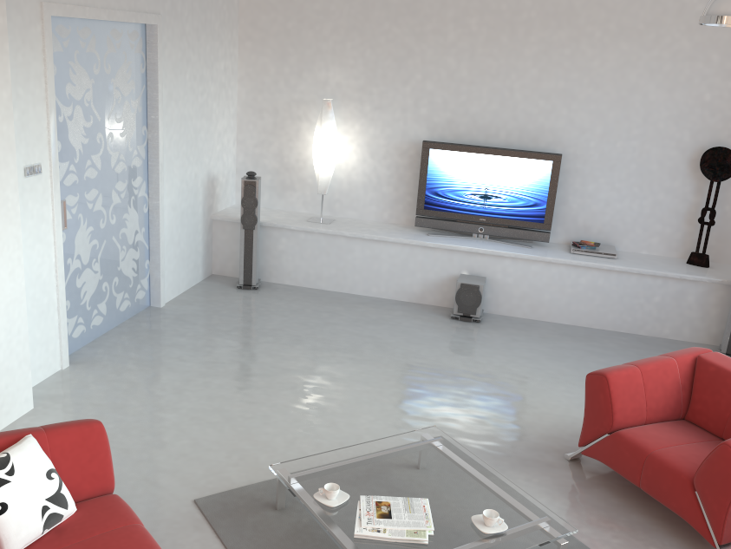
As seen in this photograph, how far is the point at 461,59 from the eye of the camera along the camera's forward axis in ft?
25.0

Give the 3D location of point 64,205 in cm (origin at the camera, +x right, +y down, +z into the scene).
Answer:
(-220, -51, 562)

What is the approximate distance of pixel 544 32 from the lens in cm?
738

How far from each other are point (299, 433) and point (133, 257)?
2611mm

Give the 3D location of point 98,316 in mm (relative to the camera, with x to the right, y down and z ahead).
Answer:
(-2176, 340, 6252)

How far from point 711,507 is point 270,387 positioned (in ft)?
9.93

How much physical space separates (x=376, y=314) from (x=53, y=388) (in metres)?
3.06

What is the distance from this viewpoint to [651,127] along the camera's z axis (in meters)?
7.38

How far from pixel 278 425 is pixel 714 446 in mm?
2674

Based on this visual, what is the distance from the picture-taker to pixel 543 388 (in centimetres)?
595

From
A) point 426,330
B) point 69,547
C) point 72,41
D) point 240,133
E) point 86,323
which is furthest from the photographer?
point 240,133

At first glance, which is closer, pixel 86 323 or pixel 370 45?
pixel 86 323

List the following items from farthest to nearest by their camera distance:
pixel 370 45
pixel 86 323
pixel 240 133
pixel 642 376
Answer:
pixel 240 133 → pixel 370 45 → pixel 86 323 → pixel 642 376

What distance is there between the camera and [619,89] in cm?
736

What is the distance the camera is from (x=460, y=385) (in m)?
5.90

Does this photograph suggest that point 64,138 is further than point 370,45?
No

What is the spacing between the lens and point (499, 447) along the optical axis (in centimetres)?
500

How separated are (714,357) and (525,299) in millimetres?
2767

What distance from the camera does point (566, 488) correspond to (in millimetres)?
4575

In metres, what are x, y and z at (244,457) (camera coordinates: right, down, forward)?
(-0.74, 1.12, 4.66)

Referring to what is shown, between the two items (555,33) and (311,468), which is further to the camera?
(555,33)

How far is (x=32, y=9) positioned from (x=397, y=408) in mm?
3546

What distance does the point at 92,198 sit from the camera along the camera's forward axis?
5954 millimetres
